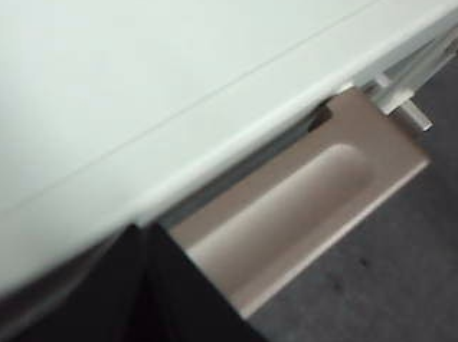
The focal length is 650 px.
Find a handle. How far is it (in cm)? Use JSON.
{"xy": [265, 229], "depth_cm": 14.0}
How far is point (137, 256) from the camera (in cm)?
10.6
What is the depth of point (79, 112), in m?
0.13
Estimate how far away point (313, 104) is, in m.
0.15
